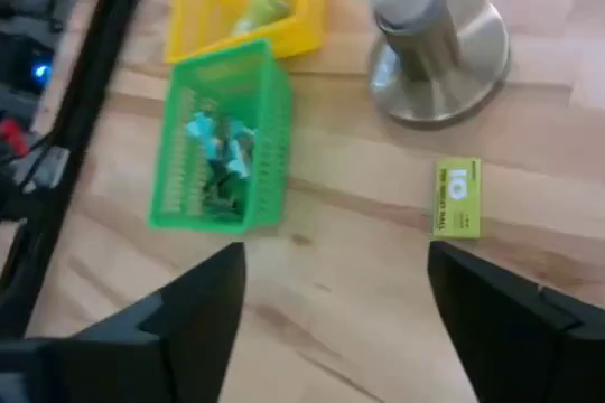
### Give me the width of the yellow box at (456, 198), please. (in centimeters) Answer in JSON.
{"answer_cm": 2.8}

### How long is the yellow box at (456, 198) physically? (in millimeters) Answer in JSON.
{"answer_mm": 53}

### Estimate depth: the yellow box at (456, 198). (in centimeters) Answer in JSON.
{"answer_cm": 23.3}

